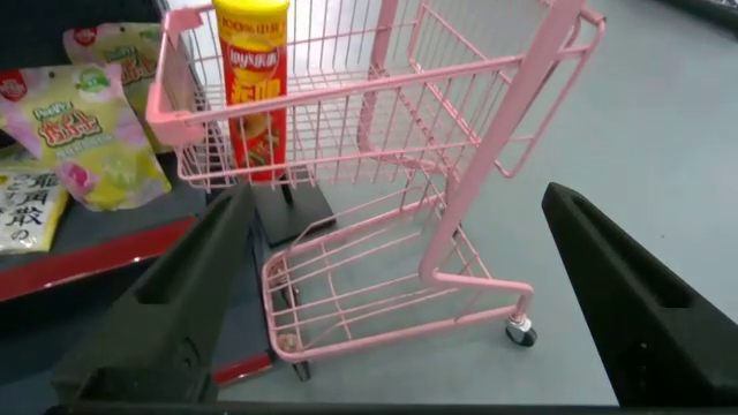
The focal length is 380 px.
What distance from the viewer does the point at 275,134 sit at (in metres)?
0.43

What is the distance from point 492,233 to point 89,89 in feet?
3.48

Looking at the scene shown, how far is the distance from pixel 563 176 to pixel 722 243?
0.50m

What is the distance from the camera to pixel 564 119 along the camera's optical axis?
161.6 cm

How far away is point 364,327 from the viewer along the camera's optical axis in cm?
95.4

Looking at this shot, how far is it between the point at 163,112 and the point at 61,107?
0.21 m

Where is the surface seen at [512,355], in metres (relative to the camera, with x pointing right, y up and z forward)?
(0.364, -0.366, 0.933)

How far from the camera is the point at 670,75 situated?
183.1 centimetres

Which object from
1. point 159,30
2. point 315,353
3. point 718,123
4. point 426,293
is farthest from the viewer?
point 718,123

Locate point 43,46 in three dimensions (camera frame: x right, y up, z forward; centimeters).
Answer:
(-51.1, 25.7, 59.9)

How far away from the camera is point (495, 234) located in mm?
1192

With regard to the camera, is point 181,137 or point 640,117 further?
point 640,117

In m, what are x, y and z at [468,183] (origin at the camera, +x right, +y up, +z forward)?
(0.134, 0.032, 0.490)

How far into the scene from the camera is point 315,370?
907 mm

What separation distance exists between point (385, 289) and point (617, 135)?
122.3 cm

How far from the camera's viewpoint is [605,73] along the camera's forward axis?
6.111ft

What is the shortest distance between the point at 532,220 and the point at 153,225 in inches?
42.81

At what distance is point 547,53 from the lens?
36.4 centimetres

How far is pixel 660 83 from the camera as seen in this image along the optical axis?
1.79 m

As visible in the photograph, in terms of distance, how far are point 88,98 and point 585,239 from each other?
58.8 centimetres

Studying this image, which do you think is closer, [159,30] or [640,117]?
[159,30]

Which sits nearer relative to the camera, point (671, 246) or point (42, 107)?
point (42, 107)

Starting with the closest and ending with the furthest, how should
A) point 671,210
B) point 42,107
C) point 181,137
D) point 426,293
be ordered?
point 181,137
point 42,107
point 426,293
point 671,210
